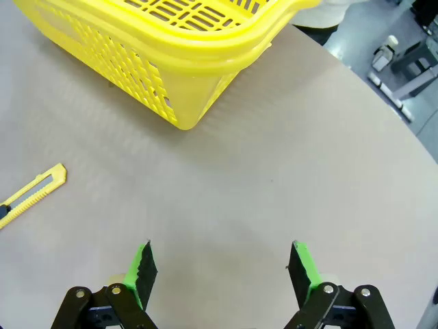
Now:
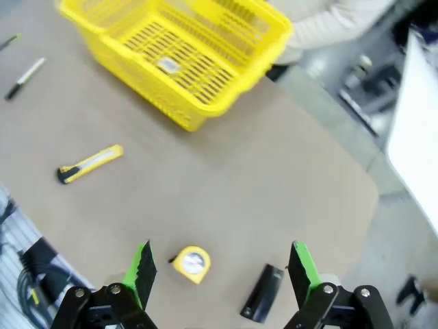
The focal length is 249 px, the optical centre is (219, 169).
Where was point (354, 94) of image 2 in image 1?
[384, 78]
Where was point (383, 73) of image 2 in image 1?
[412, 54]
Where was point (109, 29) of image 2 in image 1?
out of view
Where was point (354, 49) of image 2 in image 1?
[378, 28]
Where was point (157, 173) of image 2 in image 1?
[130, 211]
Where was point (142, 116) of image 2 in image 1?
[102, 110]
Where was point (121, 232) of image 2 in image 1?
hidden
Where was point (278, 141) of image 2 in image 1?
[340, 139]
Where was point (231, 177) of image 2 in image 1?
[267, 211]
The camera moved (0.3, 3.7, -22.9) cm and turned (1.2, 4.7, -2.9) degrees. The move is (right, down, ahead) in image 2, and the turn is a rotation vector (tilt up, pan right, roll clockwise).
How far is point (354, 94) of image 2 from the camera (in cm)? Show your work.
Match in image 1: (384, 78)
Lens distortion: too large to triangulate
Depth ≈ 188.6 cm
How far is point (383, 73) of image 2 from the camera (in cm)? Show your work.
Match in image 1: (412, 54)
Lens distortion: too large to triangulate
Depth ≈ 167.9 cm
